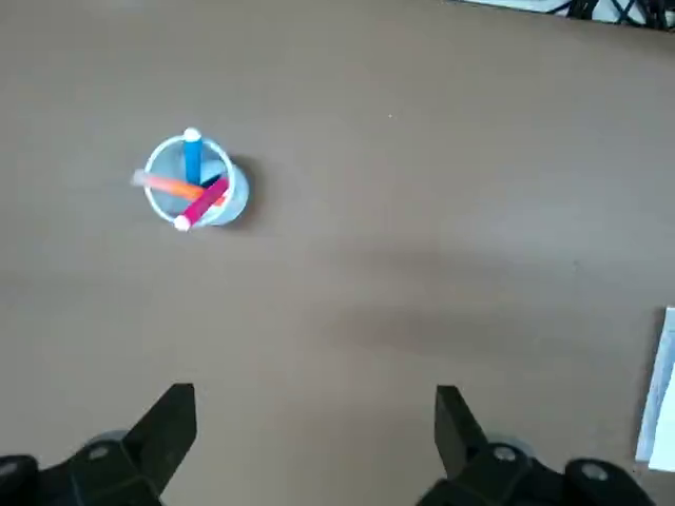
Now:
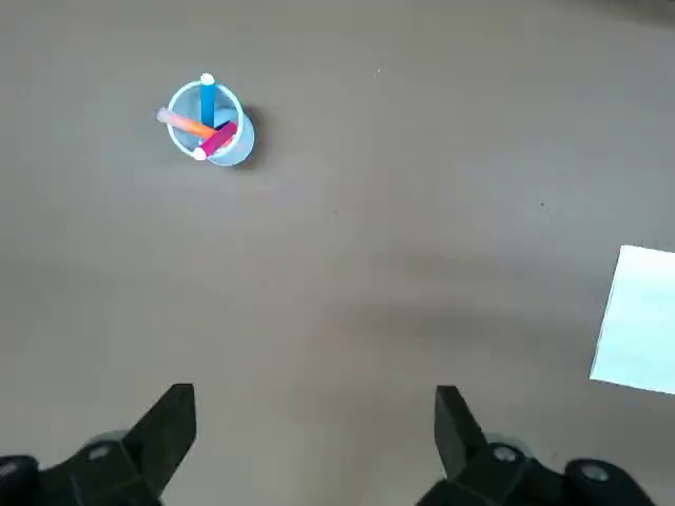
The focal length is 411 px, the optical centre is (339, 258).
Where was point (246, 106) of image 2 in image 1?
[239, 160]
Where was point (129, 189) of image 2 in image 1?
[103, 252]
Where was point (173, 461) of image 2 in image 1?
on the gripper
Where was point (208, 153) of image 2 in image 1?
[192, 220]
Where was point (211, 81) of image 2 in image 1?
[196, 137]
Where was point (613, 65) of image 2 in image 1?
[649, 109]
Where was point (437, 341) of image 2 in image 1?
hidden
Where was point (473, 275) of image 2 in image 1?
[498, 344]
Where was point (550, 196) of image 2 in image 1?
[583, 254]
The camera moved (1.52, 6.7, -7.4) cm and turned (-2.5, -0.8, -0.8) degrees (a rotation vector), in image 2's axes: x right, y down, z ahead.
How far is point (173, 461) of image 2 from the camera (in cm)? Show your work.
Same point in image 1: it moves with the camera, so can't triangulate
Depth by eye ~ 12.4 cm
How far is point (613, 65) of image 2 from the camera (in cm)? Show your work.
Same point in image 1: (649, 109)
Lens distortion: small
Without the rotation = (649, 109) rotated by (2.5, 0.8, 0.8) degrees = (666, 91)
Disparity in x = 666 - 613 = 53 px
Pixels from centre = 666 - 339 = 327 px
Depth = (focal length * move right - pixels from centre * move ahead) / disparity = (411 * 1.52 - 327 * (-7.4)) / 53 = (624.72 - (-2419.8)) / 53 = 3044.52 / 53 = 57.4 cm
